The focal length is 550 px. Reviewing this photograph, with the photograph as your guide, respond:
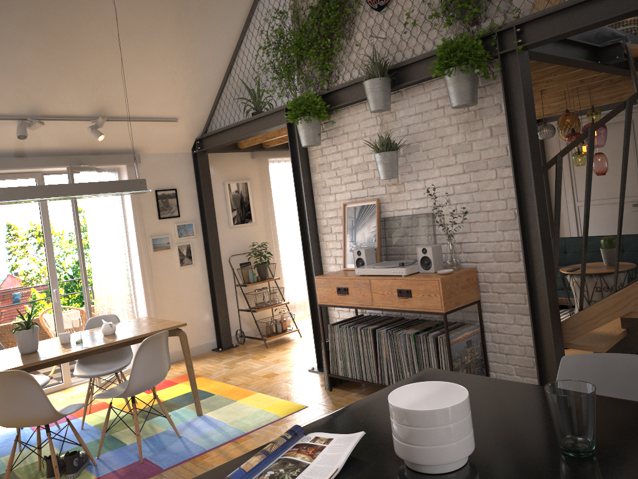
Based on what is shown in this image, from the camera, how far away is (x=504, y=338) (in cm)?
383

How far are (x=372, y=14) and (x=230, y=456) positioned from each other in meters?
3.42

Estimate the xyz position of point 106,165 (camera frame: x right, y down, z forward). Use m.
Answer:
(-2.26, -0.54, 5.87)

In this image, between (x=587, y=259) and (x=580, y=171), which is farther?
(x=580, y=171)

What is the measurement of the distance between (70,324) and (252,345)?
6.79 ft

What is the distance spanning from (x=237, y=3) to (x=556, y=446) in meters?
5.07

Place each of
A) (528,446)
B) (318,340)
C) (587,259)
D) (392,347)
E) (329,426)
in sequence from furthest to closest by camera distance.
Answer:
(587,259) > (318,340) > (392,347) > (329,426) > (528,446)

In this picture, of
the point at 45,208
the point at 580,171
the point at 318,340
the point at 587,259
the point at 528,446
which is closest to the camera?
the point at 528,446

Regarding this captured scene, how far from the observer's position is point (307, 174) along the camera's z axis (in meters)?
5.15

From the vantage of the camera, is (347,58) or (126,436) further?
(347,58)

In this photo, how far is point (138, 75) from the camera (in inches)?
212

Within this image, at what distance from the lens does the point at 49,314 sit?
223 inches

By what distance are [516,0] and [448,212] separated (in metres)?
5.20

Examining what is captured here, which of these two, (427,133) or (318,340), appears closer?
(427,133)

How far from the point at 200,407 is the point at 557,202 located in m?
3.05

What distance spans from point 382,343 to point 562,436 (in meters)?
2.95

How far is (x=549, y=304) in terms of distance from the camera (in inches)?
137

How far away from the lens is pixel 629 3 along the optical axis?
3007 millimetres

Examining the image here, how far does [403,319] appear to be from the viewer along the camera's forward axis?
4.40 m

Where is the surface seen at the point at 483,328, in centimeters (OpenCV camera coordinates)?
(116, 79, 391)

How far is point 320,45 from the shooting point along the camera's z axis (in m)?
4.86

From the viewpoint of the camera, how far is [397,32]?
4211 millimetres

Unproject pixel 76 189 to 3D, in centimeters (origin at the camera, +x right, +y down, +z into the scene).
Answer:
(-184, -20, 419)
